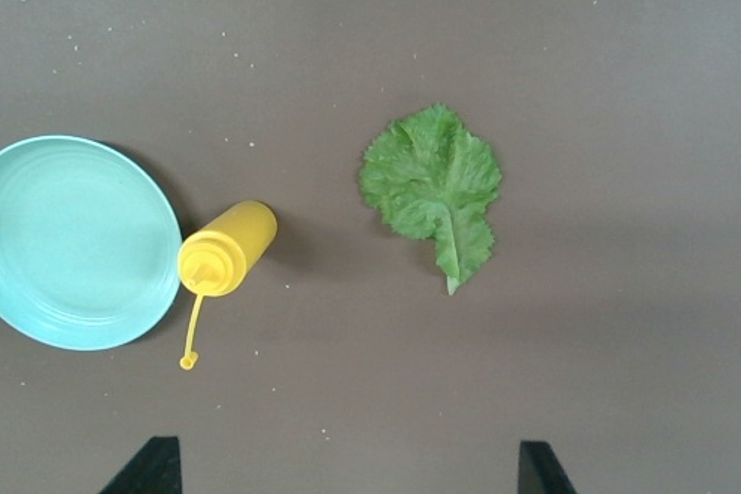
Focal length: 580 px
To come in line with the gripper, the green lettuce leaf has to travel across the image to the left.
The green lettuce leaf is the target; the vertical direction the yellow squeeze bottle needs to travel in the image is up.
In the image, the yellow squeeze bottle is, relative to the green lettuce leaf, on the left.
